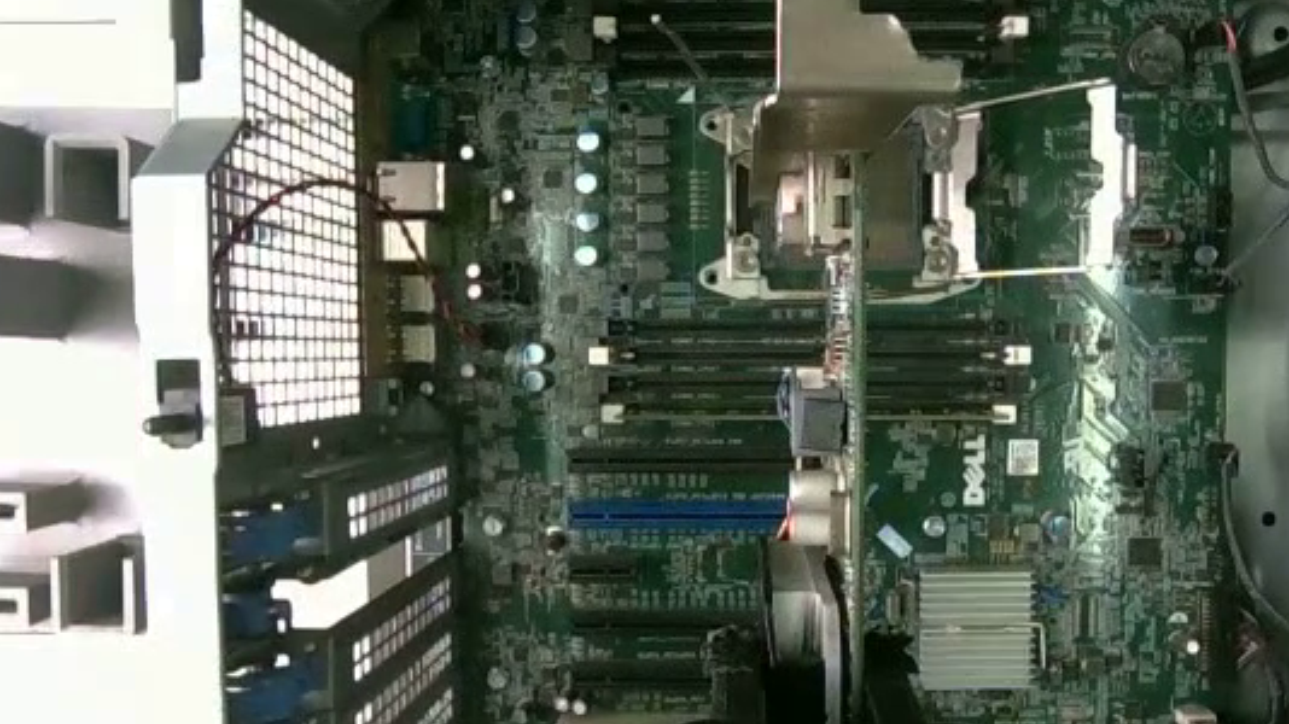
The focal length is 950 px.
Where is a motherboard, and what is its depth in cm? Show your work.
Location: (638, 355)
Opposite edges: (392, 355), (1222, 355)
Size in pixels = 1222 − 392 = 830 px
Actual size ≈ 30.3 cm
Depth = focal length × actual size ÷ size in pixels = 950 × 30.3 ÷ 830 = 34.7 cm
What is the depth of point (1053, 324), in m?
0.35
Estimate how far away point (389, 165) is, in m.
0.32
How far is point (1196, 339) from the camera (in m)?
0.35
